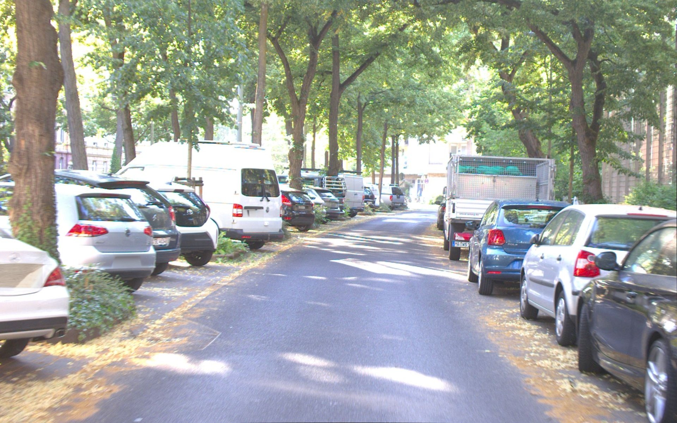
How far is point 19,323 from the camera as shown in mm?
9362

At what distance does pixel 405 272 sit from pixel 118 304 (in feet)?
33.2

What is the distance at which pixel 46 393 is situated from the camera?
911 centimetres

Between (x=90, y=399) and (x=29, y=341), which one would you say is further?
(x=29, y=341)

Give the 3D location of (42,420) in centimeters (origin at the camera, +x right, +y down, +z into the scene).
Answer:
(-198, 143, 817)

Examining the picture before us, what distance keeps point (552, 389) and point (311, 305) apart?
6869mm

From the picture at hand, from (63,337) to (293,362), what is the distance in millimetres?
2119

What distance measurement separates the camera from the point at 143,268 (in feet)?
51.6

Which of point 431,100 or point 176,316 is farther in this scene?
point 431,100

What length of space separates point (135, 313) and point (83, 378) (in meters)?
3.50

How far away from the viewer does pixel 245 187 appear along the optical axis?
27128mm

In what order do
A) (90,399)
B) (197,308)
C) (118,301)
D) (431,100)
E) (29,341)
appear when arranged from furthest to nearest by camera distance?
(431,100) > (197,308) > (118,301) > (29,341) > (90,399)

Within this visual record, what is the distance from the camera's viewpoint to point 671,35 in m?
31.3

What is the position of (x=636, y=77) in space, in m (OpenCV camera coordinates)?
(8.52, -3.67, 34.31)

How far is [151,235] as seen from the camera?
16123mm

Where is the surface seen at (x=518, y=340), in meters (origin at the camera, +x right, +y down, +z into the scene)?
(1.95, 1.42, 12.94)

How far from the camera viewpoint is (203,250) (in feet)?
70.9

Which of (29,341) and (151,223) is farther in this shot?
(151,223)

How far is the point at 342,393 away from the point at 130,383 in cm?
174

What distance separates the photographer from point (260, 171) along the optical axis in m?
27.5

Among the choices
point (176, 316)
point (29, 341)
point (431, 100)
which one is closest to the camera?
point (29, 341)

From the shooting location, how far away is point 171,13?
81.7 ft

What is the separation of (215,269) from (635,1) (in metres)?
16.1
